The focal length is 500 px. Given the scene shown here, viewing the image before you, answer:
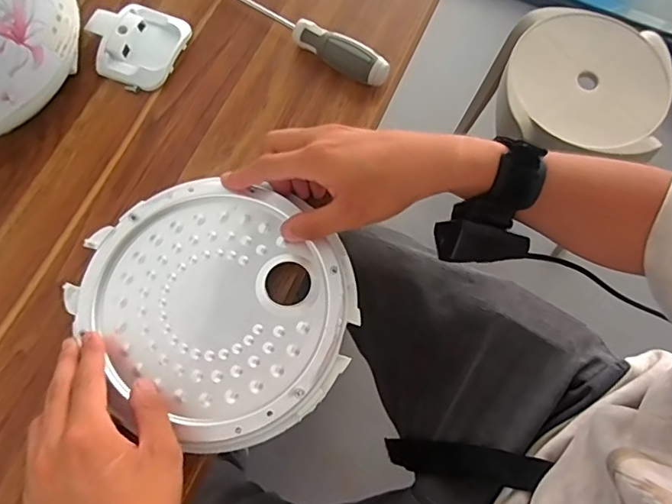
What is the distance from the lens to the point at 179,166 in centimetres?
41.6

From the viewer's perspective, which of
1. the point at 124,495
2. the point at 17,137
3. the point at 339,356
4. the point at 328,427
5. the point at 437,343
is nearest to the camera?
the point at 124,495

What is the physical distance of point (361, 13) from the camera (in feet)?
1.523

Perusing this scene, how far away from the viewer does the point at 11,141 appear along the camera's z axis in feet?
1.394

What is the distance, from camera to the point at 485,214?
353 mm

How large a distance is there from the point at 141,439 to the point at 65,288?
0.455 ft

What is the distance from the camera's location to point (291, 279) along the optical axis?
36.7 cm

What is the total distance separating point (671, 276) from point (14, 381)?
47.7cm

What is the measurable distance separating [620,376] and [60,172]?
53.7 cm

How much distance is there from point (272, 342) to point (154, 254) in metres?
0.110

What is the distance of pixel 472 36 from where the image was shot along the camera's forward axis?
1.316 metres

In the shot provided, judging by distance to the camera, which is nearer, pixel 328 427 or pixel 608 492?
pixel 608 492

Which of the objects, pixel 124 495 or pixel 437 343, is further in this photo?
pixel 437 343

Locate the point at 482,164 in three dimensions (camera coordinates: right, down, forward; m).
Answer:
(0.098, -0.058, 0.329)

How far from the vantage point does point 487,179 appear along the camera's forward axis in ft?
1.084

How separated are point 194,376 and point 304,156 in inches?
6.65

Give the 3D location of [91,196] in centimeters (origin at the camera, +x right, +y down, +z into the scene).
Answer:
(-19.3, -4.4, 40.7)

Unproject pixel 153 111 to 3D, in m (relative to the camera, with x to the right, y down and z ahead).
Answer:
(-0.153, -0.119, 0.431)

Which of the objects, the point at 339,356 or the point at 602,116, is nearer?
the point at 339,356

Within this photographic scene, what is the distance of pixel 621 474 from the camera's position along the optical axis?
0.969 ft

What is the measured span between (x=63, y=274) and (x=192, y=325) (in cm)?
11.1

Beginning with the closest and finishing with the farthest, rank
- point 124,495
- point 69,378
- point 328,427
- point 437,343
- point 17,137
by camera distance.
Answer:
1. point 124,495
2. point 69,378
3. point 17,137
4. point 437,343
5. point 328,427

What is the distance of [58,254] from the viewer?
39.4 centimetres
